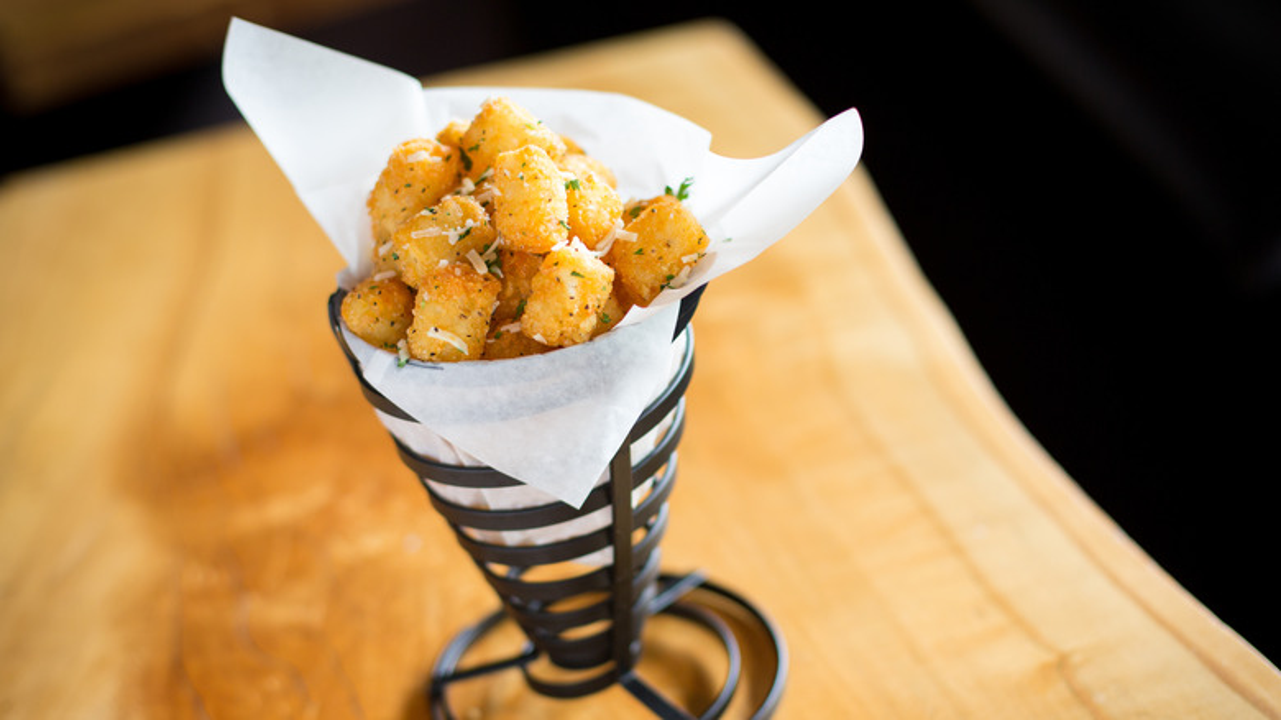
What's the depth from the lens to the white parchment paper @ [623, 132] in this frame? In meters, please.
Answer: 0.508 m.
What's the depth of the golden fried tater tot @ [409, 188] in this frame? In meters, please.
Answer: 0.461 m.
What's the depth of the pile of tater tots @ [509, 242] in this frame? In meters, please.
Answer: 0.444 m.
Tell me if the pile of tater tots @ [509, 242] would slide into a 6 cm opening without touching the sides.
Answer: No.
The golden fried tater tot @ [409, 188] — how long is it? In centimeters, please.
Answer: 4.1 cm.
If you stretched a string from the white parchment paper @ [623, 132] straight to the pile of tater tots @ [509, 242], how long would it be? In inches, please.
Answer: 3.3 in.
